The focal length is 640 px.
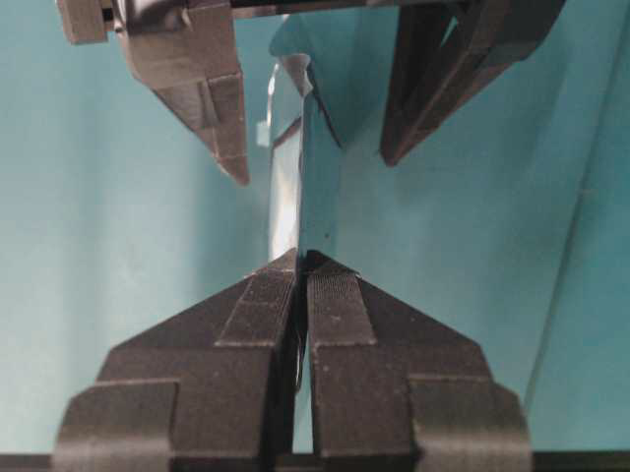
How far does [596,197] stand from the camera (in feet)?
1.027

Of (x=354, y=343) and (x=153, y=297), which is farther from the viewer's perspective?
(x=153, y=297)

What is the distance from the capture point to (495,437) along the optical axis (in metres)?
0.077

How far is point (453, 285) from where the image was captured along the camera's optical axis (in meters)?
0.331

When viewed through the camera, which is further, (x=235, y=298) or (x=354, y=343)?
(x=235, y=298)

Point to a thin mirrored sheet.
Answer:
(291, 187)

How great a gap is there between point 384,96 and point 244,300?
20.0cm

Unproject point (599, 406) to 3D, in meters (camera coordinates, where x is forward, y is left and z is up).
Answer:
(0.364, -0.164, -0.092)

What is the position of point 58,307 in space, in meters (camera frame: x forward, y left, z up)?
(0.335, 0.132, -0.033)

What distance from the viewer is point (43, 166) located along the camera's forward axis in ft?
0.992

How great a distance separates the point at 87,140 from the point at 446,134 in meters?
0.167

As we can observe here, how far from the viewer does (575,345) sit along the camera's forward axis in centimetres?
34.7

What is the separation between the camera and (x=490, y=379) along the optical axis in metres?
0.081

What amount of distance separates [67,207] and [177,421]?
258 millimetres

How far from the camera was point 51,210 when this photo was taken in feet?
1.023

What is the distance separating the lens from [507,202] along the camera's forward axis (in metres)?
0.313

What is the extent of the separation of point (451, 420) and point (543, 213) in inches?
10.22

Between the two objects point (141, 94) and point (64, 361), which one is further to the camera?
point (64, 361)
